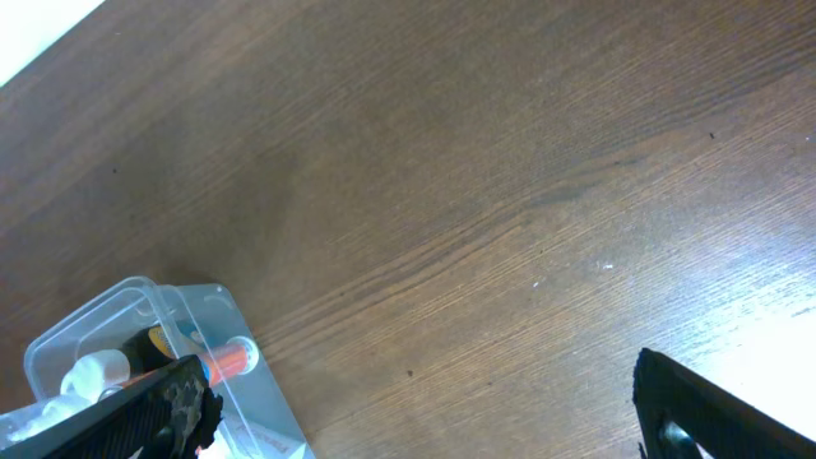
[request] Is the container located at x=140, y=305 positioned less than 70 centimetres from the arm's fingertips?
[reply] yes
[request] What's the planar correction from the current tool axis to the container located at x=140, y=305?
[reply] 20.4 centimetres to the left; 11.4 centimetres down
